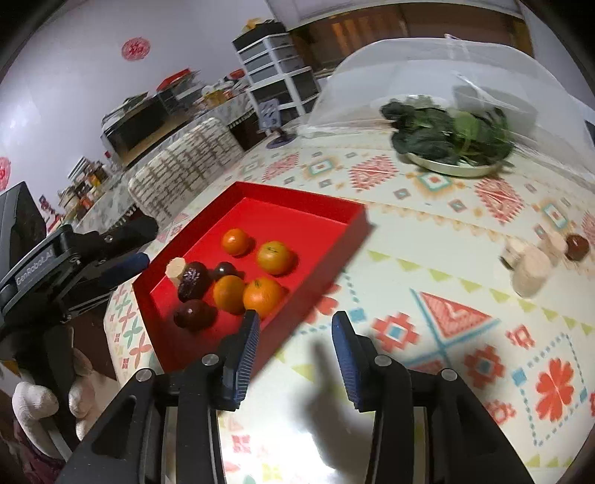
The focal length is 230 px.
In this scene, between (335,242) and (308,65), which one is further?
(308,65)

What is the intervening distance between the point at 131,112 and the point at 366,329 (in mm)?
1460

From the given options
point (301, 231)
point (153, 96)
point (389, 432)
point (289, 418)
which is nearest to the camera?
point (389, 432)

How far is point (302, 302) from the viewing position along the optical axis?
0.178 metres

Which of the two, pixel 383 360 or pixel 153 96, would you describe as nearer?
pixel 383 360

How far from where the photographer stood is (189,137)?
0.613 meters

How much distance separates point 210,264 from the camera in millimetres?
283

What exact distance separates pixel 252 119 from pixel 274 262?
159.2cm

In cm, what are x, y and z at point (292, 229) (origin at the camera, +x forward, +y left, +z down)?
(26.9, 0.2, -3.3)

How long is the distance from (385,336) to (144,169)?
0.724 meters

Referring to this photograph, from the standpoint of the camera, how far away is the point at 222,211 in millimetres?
348

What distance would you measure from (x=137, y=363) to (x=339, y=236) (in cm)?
28.4

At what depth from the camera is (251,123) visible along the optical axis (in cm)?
143.3

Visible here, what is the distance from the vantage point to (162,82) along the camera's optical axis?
1.084m

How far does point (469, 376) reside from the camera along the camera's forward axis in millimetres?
106

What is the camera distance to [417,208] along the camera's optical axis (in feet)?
0.728

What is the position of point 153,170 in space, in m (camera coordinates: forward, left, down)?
(0.557, 0.424, -0.260)

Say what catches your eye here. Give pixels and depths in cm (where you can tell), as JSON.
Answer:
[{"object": "dark fruit", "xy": [577, 247]}, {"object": "red tray", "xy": [297, 197], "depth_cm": 26.6}, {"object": "pale banana chunk", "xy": [176, 266], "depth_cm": 26.8}, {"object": "translucent food cover", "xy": [428, 74]}]
